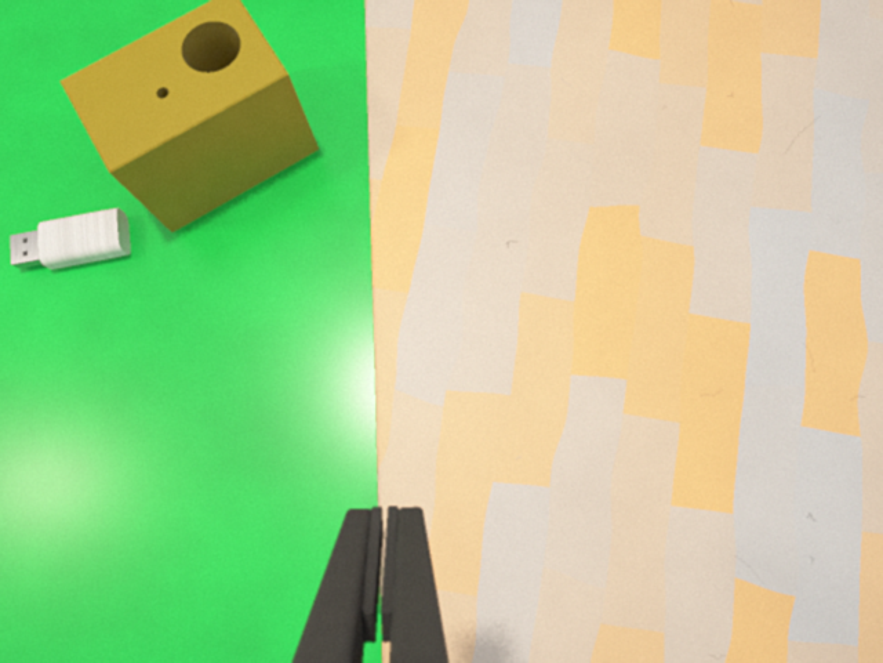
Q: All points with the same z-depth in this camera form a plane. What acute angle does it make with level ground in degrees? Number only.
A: 15
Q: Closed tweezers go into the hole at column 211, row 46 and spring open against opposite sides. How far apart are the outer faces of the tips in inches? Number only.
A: 0.8
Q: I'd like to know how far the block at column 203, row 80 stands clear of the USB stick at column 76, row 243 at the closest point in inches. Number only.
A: 0.4
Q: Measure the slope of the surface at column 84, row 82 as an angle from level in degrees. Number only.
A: 0
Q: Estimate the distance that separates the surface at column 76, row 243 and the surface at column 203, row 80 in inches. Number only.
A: 3.2
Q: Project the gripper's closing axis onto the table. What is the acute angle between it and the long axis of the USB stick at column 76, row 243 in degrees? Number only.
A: 9
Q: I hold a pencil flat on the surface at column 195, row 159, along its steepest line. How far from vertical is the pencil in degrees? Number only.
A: 0
